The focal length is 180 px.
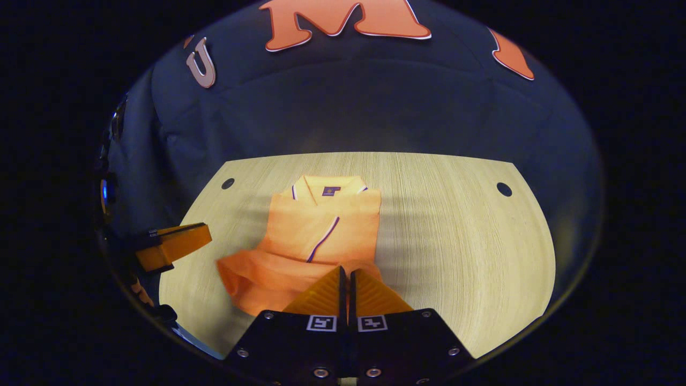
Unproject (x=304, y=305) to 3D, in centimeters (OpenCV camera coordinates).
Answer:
(-2.5, 7.6, 8.4)

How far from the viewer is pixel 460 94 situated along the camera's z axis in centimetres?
26.1

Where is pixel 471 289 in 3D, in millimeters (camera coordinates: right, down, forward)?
(213, 175, 189)

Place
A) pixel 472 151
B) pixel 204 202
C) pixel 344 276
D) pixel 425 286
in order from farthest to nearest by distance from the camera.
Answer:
1. pixel 204 202
2. pixel 472 151
3. pixel 425 286
4. pixel 344 276

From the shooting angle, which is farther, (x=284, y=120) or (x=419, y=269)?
(x=284, y=120)

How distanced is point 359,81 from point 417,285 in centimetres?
46.9

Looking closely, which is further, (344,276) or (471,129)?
(471,129)

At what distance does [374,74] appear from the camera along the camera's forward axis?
280mm

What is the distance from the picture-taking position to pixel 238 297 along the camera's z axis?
0.701 ft

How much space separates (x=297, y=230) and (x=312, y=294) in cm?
23.7

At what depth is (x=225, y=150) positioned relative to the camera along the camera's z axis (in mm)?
563

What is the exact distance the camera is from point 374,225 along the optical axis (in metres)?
0.316

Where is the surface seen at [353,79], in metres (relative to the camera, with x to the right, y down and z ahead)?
(0.022, -0.301, 0.300)

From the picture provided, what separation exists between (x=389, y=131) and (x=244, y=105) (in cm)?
43.9

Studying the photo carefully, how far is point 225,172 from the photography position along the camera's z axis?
1.928ft

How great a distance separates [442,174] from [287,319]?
1.505 ft

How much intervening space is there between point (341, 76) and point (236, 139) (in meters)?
0.445

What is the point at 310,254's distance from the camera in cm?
28.3

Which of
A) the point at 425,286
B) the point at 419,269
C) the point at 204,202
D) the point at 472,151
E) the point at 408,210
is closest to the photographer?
the point at 425,286

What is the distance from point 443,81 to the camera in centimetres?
24.8

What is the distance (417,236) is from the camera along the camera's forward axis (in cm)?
28.9

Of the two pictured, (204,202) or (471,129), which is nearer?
(471,129)

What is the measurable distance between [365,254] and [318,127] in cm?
38.5
